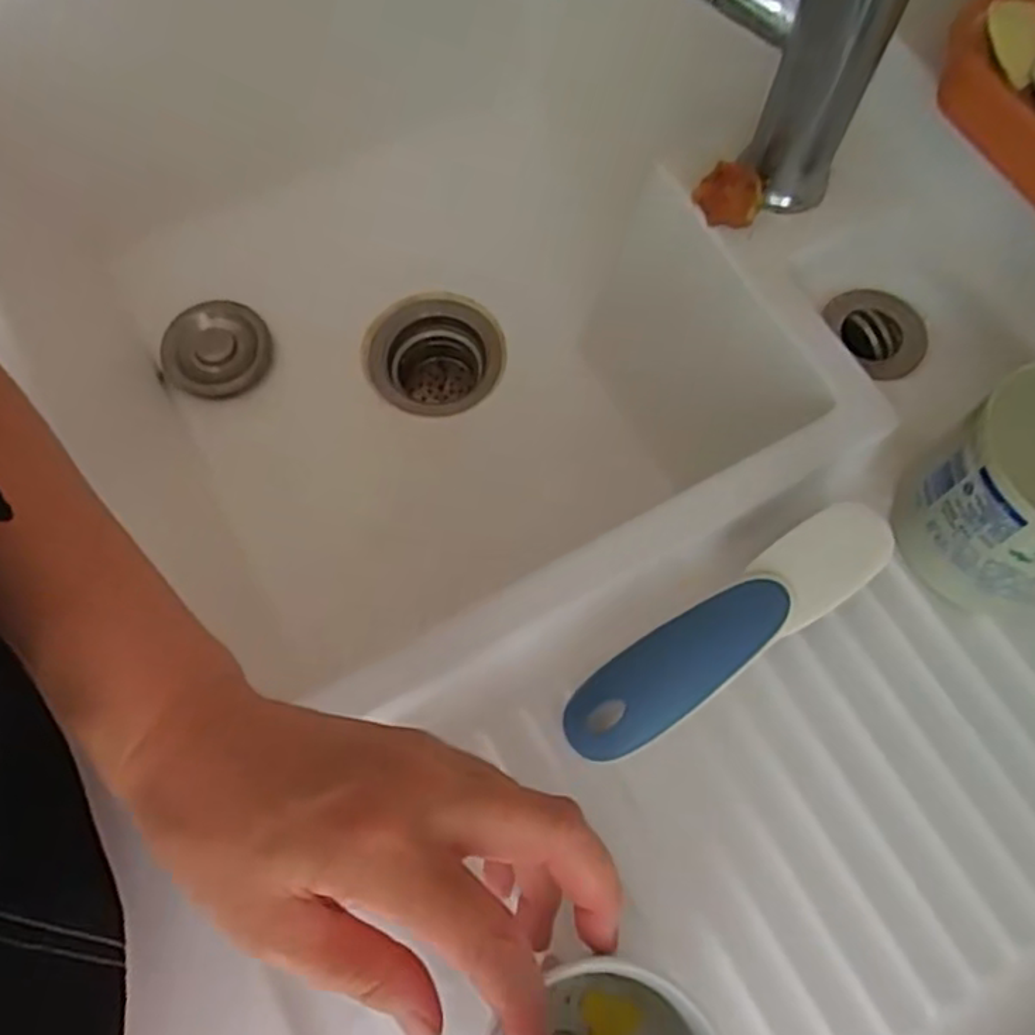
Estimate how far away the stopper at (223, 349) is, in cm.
65.1
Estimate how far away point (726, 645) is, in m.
0.348
